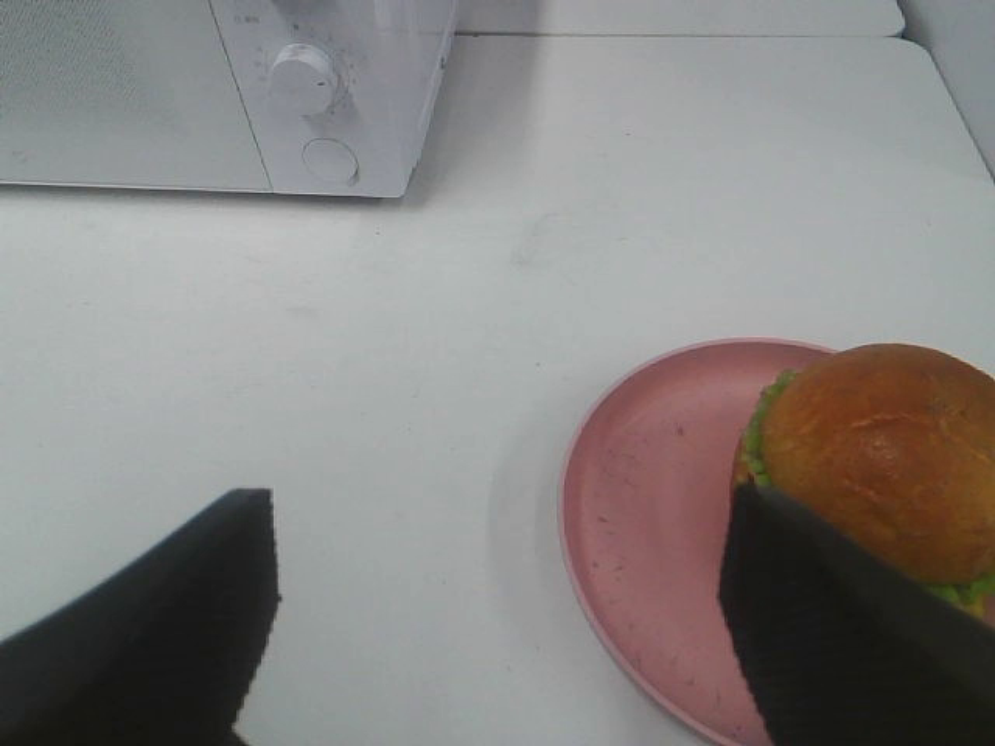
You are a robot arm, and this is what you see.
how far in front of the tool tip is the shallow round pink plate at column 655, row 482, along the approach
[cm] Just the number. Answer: 23.9
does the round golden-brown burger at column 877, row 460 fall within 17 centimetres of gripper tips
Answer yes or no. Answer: No
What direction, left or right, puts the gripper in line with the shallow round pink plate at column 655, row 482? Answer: right
